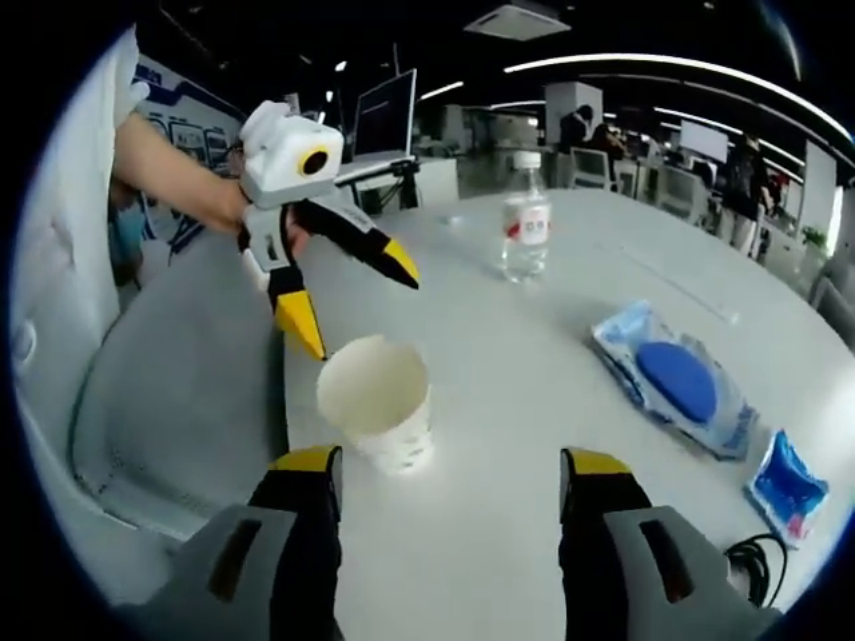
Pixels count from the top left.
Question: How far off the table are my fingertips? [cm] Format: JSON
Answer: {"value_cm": 7.3}

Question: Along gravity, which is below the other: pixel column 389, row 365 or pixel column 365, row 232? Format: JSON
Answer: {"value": "pixel column 389, row 365"}

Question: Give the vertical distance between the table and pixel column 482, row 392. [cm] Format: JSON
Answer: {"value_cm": 0.0}

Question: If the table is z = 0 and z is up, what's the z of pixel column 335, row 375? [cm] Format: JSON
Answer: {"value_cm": 7.8}

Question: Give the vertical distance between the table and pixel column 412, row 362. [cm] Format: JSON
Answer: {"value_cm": 7.8}

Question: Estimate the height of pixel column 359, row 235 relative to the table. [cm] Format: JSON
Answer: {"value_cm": 12.1}

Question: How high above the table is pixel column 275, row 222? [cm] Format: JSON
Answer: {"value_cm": 15.8}

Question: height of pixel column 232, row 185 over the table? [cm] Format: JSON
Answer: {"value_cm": 20.0}

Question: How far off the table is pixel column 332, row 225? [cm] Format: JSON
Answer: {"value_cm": 13.5}

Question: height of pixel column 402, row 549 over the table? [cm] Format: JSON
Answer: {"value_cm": 0.0}

